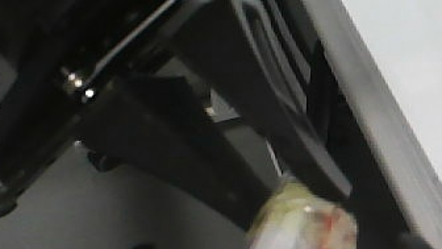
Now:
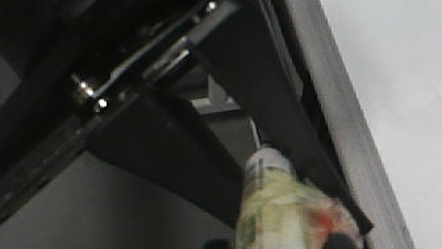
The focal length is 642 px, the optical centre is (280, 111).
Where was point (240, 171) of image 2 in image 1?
moved
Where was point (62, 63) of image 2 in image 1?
moved
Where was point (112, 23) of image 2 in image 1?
moved
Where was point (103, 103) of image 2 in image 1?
moved
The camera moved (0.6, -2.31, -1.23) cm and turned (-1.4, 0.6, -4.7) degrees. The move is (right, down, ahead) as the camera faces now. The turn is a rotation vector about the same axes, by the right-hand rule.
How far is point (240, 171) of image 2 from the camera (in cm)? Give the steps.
In image 1: it moved, so can't triangulate
Depth by eye ≈ 18.1 cm
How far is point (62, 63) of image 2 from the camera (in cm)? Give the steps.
In image 1: it moved, so can't triangulate
Depth by eye ≈ 16.2 cm
